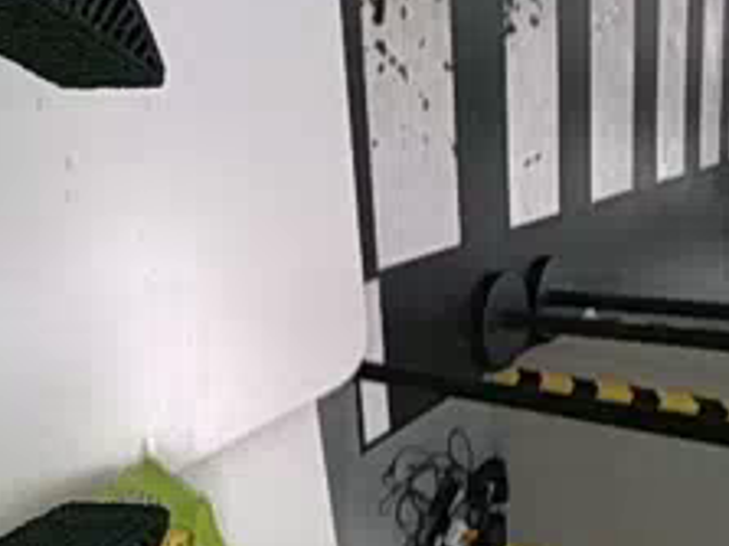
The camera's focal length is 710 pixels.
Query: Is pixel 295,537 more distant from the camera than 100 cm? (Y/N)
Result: N
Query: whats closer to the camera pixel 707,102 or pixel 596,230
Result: The nearer one is pixel 596,230.
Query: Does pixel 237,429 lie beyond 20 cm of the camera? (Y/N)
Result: Y
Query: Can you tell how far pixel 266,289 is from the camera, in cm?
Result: Depth: 47 cm.
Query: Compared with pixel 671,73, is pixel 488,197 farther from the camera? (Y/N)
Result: N
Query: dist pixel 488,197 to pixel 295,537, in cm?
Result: I'd say 179 cm.
